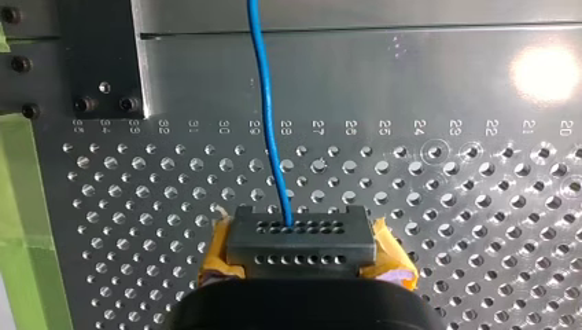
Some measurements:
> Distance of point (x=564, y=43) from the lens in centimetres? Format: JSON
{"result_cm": 22.2}
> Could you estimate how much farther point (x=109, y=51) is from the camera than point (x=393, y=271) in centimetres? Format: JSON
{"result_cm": 14.2}
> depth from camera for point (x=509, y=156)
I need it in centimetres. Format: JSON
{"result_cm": 24.4}
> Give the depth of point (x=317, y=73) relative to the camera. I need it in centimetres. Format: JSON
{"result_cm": 24.4}
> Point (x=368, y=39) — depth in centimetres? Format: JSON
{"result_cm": 23.5}
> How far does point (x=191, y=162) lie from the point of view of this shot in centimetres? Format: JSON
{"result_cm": 27.2}
